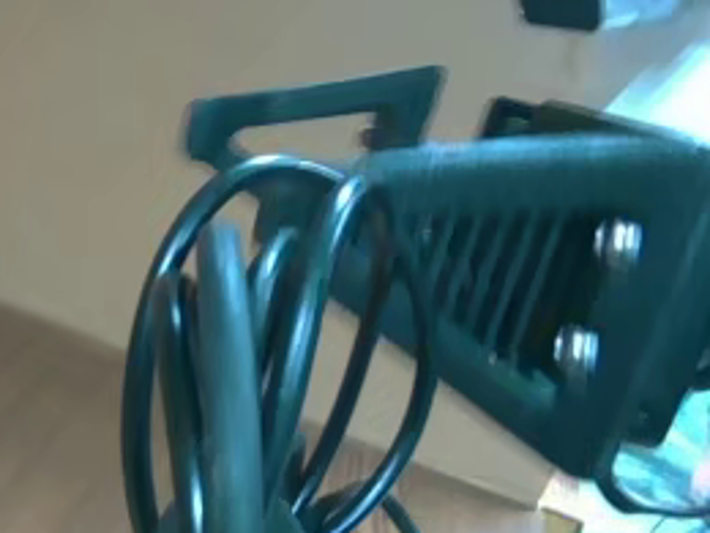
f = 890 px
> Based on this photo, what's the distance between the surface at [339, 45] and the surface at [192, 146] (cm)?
56.5
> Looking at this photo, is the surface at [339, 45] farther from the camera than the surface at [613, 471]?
Yes.
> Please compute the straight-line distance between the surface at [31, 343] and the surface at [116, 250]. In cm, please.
12.6
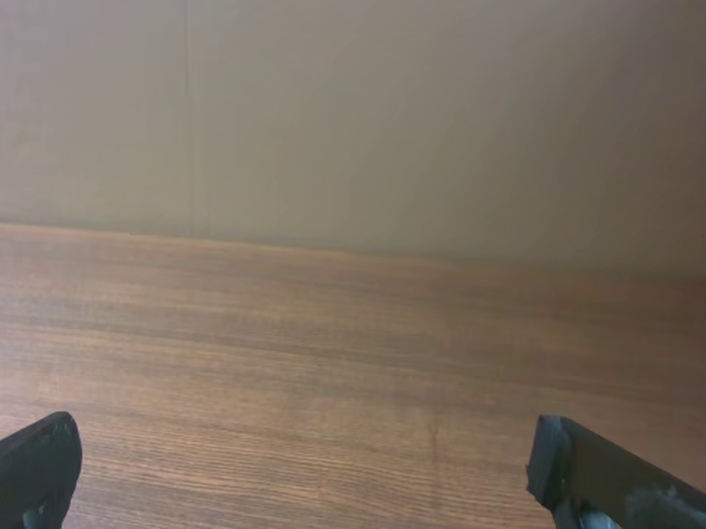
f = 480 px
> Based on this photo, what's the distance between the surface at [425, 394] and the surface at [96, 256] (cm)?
42.9
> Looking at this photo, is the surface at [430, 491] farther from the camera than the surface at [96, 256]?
No.
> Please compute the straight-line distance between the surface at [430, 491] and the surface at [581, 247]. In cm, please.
44.8
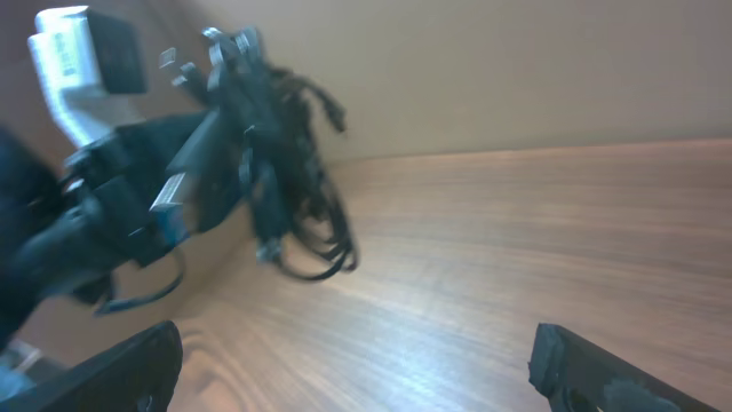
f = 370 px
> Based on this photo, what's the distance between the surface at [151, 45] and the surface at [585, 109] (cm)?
94.1
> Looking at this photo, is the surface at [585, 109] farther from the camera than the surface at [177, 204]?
Yes.
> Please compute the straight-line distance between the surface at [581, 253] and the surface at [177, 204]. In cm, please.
47.8
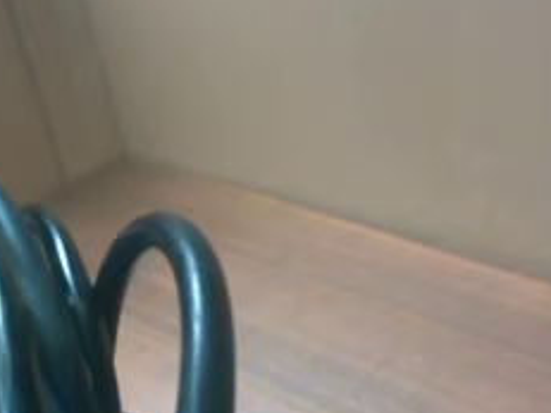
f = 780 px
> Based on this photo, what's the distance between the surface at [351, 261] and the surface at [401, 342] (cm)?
14.0
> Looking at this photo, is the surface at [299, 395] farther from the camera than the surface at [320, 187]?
No.
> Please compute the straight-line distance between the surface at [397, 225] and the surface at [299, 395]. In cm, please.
25.8
